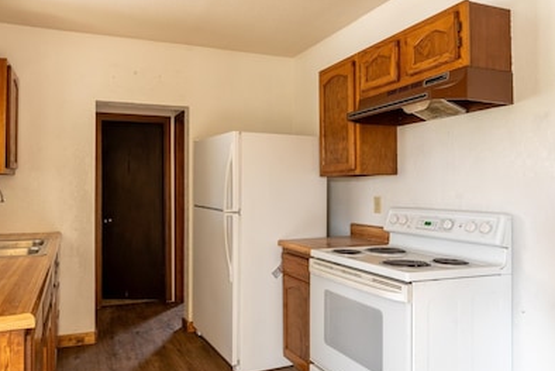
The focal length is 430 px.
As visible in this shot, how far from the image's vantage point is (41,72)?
3.14 metres

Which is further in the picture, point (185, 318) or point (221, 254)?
point (185, 318)

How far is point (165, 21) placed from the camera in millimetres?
3117

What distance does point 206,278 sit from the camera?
3.36 meters

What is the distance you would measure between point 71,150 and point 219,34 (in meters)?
1.49

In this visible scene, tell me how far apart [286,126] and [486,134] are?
2040 millimetres

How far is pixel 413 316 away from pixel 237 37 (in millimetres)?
2571

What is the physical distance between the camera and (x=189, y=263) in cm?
368

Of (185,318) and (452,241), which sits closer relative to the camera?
(452,241)

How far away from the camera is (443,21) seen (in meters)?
2.17

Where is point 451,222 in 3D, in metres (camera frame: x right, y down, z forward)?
(0.89, 0.19, 2.38)

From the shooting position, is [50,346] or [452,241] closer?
[50,346]

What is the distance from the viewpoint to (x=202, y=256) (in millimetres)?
3462

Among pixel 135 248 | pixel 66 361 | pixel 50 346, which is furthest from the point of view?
pixel 135 248

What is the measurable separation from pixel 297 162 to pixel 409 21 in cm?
112

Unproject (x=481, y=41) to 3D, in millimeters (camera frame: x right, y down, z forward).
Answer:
(902, -646, 2103)

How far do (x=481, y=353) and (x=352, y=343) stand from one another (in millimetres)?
552

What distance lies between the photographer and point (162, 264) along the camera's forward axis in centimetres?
461

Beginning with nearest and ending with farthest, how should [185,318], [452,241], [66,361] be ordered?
[452,241], [66,361], [185,318]

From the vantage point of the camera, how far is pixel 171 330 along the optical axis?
144 inches

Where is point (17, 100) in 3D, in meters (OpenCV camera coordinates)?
(-1.95, -0.63, 3.01)

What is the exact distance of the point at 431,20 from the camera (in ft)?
7.31

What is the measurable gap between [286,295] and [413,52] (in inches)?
66.0
